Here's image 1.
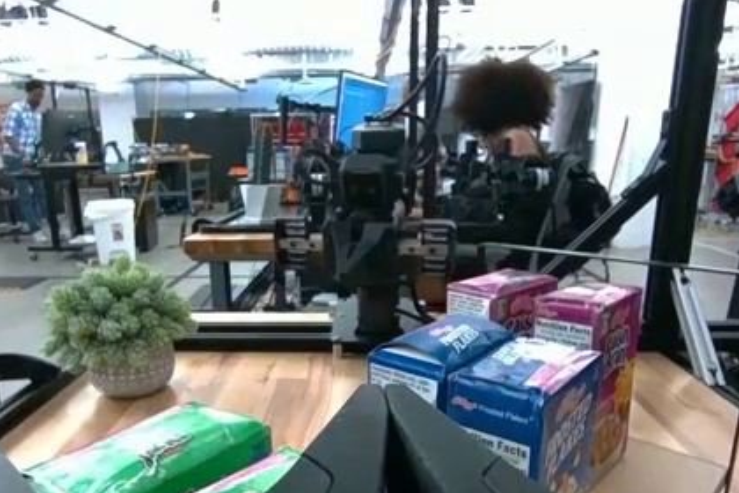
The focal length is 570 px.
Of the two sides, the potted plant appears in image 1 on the left.
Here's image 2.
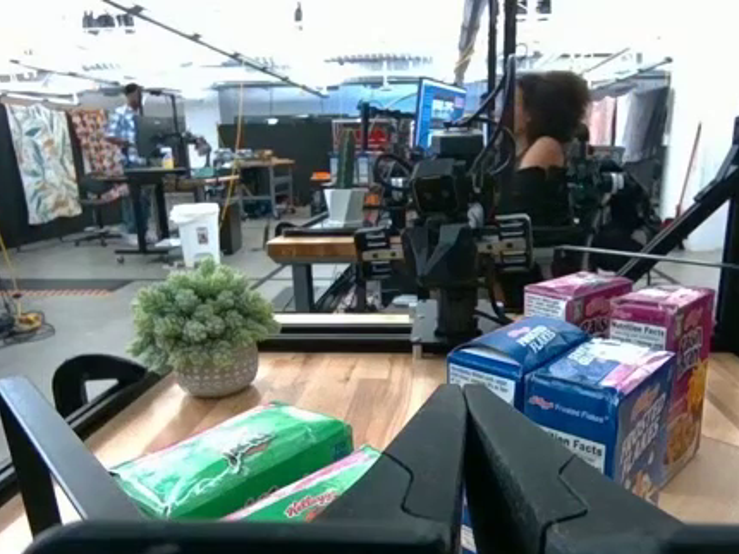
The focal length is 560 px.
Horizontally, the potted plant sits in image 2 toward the left.
